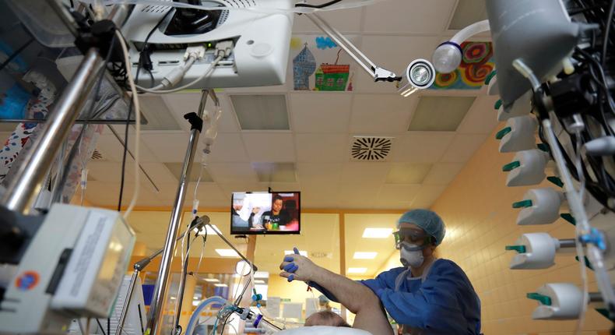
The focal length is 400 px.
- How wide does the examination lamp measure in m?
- 0.09 m
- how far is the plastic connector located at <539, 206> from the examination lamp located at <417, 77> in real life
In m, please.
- 0.52 m
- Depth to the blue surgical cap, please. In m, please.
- 1.85 m
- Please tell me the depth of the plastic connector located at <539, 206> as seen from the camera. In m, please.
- 0.93 m
